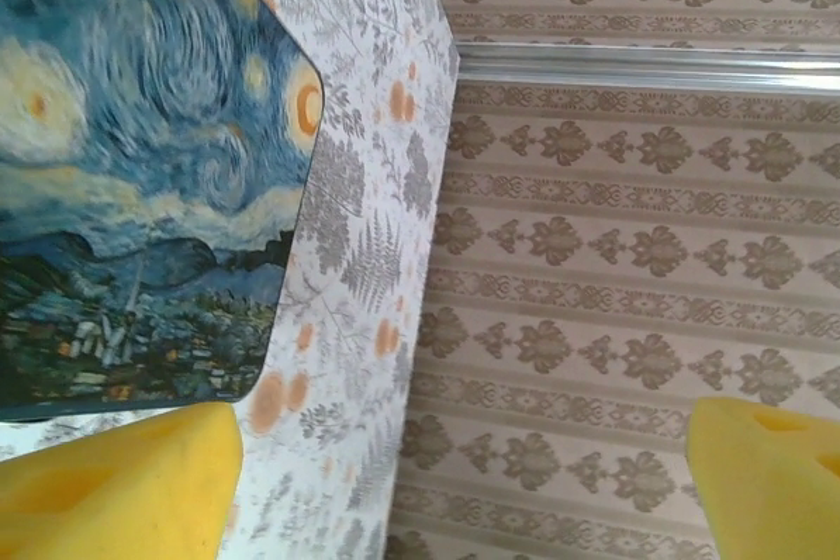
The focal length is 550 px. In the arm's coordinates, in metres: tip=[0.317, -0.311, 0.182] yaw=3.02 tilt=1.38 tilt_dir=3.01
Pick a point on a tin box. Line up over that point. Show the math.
Tin box: pixel (141, 166)
Going straight down, the gripper lands at: (28, 361)
Error right in the image ≈ 0.041 m
Error up in the image ≈ 0.027 m
Image right, in the arm's axes = (cos(yaw), sin(yaw)) = (cos(3.02), sin(3.02)) = (-0.993, 0.121)
Image up, in the arm's axes = (-sin(yaw), cos(yaw)) = (-0.121, -0.993)
Move = error right · image right + error up · image up = 0.041 · (-0.993, 0.121) + 0.027 · (-0.121, -0.993) = (-0.044, -0.022) m
Goal = tip + move = (0.317, -0.311) + (-0.044, -0.022) = (0.273, -0.333) m
Distance to move = √((-0.044)² + (-0.022)²) = 0.049 m
Lined up to begin with (within 0.02 m)? 0.049 ≥ 0.02, so no
